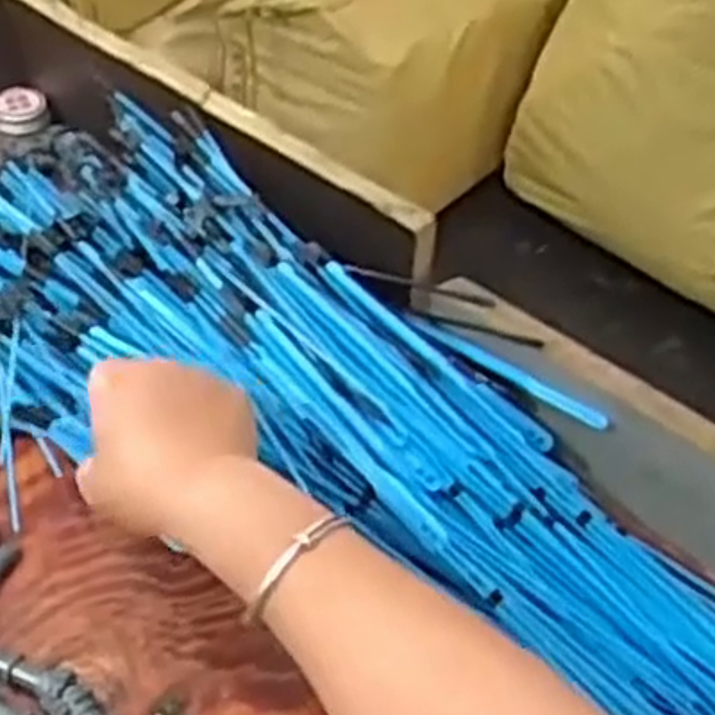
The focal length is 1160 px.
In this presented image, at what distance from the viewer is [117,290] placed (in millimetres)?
638

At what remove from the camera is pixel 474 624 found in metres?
0.434

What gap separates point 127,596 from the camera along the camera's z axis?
1.951ft

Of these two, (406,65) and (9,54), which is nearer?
(9,54)

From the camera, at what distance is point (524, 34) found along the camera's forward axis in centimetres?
176.3

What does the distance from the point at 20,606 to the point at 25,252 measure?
0.645 ft

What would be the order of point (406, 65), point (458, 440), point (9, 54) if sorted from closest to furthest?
point (458, 440) → point (9, 54) → point (406, 65)

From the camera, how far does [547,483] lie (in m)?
0.611

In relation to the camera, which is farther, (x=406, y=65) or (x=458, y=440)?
(x=406, y=65)

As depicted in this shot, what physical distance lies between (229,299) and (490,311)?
0.144m

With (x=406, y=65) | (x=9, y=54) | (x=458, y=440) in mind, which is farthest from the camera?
(x=406, y=65)

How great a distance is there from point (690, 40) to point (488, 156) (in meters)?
0.417

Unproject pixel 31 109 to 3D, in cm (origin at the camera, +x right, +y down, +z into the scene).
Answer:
(-23.0, -17.4, 81.1)

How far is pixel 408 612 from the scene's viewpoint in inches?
17.15

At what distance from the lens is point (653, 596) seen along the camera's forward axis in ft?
1.938

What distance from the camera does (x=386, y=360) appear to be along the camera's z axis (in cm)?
61.4

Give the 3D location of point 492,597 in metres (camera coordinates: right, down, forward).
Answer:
(0.064, 0.115, 0.555)

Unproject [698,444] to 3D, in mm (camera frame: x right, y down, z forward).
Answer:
(172, 44, 592)

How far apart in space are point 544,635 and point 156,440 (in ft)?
0.696

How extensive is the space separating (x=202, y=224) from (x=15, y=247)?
0.376 ft

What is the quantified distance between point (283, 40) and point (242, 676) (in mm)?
1243

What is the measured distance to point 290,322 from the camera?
61.8cm
